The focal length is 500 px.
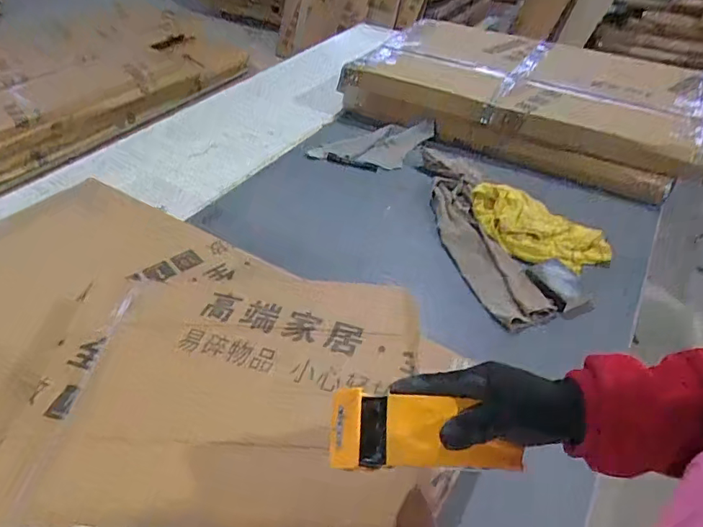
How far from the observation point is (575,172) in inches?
47.14

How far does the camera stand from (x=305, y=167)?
46.61 inches

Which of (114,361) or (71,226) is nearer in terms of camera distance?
(114,361)

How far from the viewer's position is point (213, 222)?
1.090m

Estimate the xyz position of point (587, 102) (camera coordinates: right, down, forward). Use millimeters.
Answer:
(636, -434, 1361)

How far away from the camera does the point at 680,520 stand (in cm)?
29.2

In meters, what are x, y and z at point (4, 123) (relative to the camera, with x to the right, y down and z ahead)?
(-1.561, -0.631, 2.271)

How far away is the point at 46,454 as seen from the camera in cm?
51.4

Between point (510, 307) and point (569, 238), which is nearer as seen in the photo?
point (510, 307)

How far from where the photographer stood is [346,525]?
475 mm

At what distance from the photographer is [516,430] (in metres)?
0.409

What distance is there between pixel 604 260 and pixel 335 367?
680 mm

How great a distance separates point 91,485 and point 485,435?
0.383 m

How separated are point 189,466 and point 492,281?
60.4cm

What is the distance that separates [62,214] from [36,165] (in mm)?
1649

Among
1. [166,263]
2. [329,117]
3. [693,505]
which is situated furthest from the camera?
[329,117]

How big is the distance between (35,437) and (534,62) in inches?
66.62

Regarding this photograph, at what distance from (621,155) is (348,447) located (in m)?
1.129

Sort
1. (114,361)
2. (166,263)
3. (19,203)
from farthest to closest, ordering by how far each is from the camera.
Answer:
(19,203) → (166,263) → (114,361)

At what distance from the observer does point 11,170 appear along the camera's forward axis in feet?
7.171

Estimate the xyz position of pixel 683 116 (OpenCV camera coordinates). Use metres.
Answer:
(0.873, -0.388, 1.327)

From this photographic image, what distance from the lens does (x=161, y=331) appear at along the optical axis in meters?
0.640

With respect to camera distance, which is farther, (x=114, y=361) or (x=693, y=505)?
(x=114, y=361)
